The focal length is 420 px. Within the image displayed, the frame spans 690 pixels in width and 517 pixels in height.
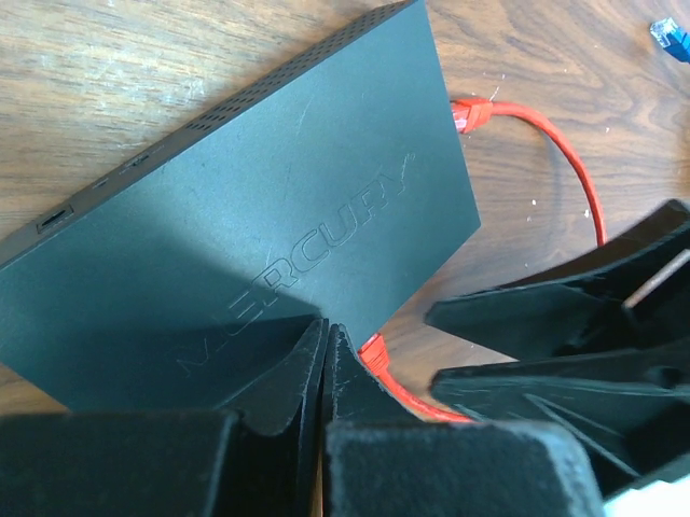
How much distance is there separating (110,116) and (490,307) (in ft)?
0.556

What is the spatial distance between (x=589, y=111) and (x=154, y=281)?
289 mm

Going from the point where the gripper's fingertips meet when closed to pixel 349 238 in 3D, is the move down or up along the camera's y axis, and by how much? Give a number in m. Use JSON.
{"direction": "up", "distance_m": 0.033}

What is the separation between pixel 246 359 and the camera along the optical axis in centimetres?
13.4

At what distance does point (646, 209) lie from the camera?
396mm

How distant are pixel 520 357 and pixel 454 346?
0.150 ft

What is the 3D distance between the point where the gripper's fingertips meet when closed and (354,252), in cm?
2.9

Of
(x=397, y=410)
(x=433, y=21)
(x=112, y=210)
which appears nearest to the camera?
(x=397, y=410)

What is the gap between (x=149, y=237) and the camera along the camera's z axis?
107 mm

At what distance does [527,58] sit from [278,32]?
0.149m

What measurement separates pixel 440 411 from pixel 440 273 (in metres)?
0.081

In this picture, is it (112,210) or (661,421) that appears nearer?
(112,210)

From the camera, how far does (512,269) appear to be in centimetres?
27.2

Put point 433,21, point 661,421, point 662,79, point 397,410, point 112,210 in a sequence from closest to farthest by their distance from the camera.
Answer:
point 397,410 → point 112,210 → point 661,421 → point 433,21 → point 662,79

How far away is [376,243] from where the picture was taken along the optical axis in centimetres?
15.7

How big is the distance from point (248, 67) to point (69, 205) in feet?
0.224

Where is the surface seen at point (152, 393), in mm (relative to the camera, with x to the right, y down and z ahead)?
(-56, 37, 116)

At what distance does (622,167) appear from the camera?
1.101ft

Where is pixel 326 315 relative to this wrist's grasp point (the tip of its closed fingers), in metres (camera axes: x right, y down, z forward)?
(-0.001, -0.005, 0.003)

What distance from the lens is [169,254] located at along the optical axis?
11.1cm

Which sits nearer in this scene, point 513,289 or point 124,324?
point 124,324

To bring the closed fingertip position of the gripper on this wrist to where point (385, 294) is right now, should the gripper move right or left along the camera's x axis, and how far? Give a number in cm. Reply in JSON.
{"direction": "right", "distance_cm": 2.1}

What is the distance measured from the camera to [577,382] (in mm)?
154

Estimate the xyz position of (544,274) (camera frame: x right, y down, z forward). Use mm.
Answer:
(90, 6, 196)

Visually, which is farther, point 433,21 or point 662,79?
point 662,79

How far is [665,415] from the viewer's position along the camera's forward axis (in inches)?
5.91

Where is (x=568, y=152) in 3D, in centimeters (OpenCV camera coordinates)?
(13.6, -6.9, 26.1)
